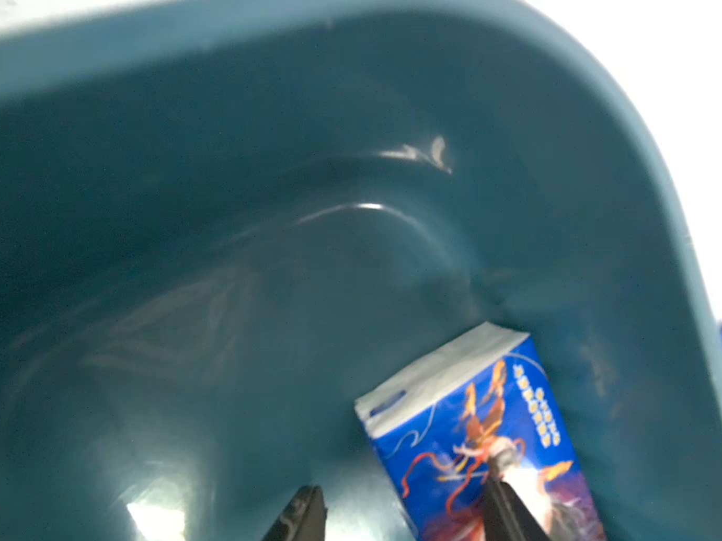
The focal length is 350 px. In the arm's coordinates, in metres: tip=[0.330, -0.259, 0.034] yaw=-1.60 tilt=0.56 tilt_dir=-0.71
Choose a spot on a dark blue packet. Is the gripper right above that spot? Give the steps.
Dark blue packet: pixel (445, 417)
Spot straight below the gripper: (395, 497)
Offset right in the image ~ 0.010 m
Offset up in the image ~ 0.022 m
Image right, in the arm's axes = (cos(yaw), sin(yaw)) = (cos(-1.60), sin(-1.60)) = (-0.029, -1.000)
Image up, in the arm's axes = (-sin(yaw), cos(yaw)) = (1.000, -0.029)
Move = offset right * image right + offset up * image up = 0.010 * (-0.029, -1.000) + 0.022 * (1.000, -0.029) = (0.022, -0.011) m
Goal = tip + move = (0.330, -0.259) + (0.022, -0.011) = (0.352, -0.270) m
Distance to move = sqrt(0.022**2 + (-0.011)**2) = 0.025 m
Lined up (within 0.02 m)? 0.025 >= 0.02, so no
